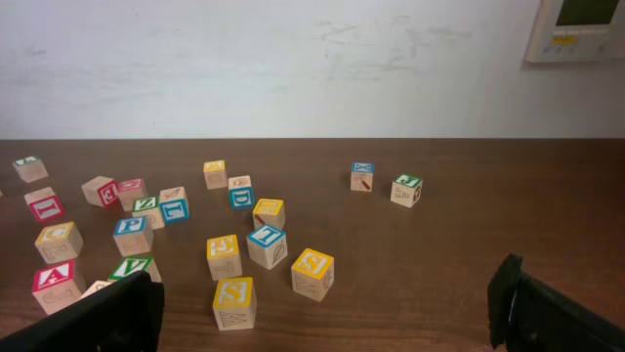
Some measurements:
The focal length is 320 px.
A gripper closing on the yellow block near [313, 262] needs an opening of about 1 inch.
The distance from the camera to the yellow block near [313, 262] is 12 inches.
